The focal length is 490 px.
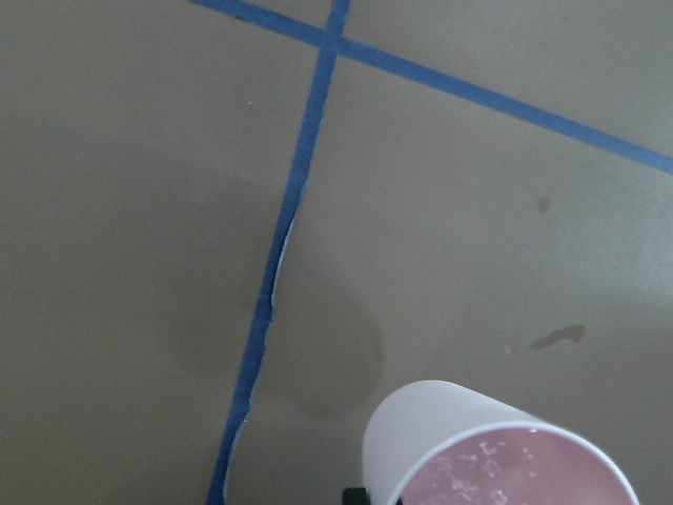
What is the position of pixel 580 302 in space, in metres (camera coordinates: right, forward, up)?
(0.148, 0.297, -0.029)

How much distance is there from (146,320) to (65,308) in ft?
0.118

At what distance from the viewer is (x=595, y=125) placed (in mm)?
304

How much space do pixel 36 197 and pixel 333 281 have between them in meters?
0.147

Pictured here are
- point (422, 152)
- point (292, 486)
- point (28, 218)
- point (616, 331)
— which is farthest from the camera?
point (616, 331)

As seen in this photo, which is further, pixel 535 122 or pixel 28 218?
pixel 535 122

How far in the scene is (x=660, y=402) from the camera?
310 millimetres

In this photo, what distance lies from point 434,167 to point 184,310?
155 millimetres

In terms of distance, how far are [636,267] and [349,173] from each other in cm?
19.5

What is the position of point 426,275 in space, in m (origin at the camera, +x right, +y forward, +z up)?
(0.050, 0.273, -0.011)

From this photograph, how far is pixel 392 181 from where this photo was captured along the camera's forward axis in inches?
10.59

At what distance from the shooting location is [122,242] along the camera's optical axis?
9.21 inches

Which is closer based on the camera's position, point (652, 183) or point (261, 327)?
point (261, 327)

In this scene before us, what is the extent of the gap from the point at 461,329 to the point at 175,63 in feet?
0.677

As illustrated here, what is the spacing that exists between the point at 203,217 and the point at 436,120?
5.50 inches

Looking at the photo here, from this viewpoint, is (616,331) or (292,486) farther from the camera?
(616,331)

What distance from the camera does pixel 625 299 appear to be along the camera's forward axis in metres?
0.306

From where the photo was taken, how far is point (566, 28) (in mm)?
300

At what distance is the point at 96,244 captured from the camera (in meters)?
0.231

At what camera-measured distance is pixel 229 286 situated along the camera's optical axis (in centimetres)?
24.6

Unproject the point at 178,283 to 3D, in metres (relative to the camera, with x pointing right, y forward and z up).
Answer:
(-0.078, 0.240, -0.014)

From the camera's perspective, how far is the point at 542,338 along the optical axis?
29.0 cm

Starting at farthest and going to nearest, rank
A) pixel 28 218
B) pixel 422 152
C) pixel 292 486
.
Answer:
1. pixel 422 152
2. pixel 292 486
3. pixel 28 218
